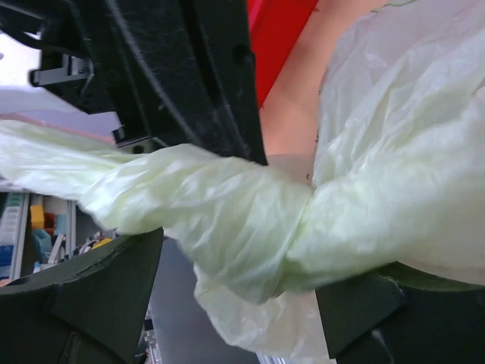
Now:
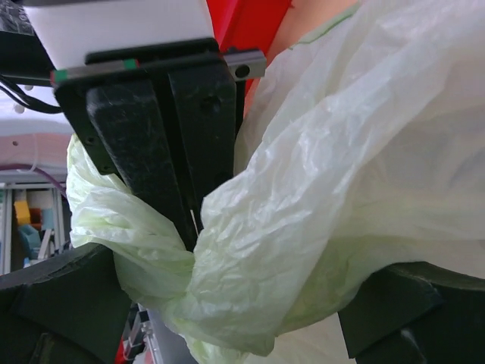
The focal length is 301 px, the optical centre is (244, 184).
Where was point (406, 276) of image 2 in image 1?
on the gripper
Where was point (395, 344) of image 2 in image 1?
on the gripper
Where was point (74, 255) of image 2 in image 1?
on the gripper
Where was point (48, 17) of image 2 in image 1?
out of view
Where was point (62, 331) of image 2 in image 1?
on the gripper
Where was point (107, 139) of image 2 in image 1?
moved
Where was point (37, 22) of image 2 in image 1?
out of view
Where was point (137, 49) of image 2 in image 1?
out of view
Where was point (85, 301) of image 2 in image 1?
on the gripper
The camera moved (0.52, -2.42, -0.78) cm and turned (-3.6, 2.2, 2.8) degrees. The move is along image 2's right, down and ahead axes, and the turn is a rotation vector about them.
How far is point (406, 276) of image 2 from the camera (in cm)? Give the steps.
Match in image 1: it moves with the camera, so can't triangulate
Depth by eye: about 7.7 cm
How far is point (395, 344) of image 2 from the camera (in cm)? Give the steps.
Match in image 1: it moves with the camera, so can't triangulate
Depth by eye: about 7.8 cm
